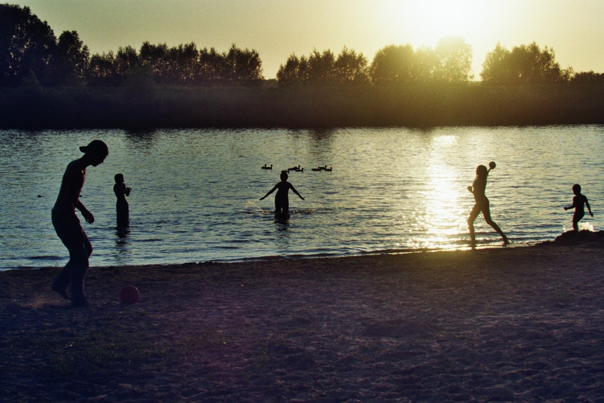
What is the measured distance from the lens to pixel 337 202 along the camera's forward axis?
27.6 m

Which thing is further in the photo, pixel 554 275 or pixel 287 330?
pixel 554 275

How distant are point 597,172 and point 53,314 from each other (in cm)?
4070

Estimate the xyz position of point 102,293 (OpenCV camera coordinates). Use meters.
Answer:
(-3.14, 1.46, 9.78)

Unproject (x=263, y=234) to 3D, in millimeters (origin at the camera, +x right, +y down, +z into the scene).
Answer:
(-1154, 982, 18672)

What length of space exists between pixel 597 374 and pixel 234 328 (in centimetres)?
415

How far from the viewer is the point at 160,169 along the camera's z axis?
4581 centimetres

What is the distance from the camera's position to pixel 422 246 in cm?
1650

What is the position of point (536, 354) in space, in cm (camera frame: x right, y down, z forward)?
(253, 165, 672)

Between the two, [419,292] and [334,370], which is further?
[419,292]

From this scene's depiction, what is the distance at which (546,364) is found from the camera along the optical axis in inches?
253

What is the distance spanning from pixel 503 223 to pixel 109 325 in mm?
15641

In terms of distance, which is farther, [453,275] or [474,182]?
[474,182]

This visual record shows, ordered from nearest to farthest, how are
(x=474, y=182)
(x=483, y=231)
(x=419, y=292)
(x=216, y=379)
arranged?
(x=216, y=379), (x=419, y=292), (x=474, y=182), (x=483, y=231)

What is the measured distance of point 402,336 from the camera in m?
7.45

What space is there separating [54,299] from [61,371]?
3.27 m

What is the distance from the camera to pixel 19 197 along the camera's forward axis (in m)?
28.9

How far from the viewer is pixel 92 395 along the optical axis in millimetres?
5875

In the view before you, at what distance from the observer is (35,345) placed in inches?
281

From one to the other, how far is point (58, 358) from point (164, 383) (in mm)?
1434

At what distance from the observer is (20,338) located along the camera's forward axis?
743cm

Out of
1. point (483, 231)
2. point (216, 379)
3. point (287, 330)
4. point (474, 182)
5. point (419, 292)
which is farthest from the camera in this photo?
point (483, 231)

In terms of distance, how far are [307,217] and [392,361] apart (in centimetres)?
1575
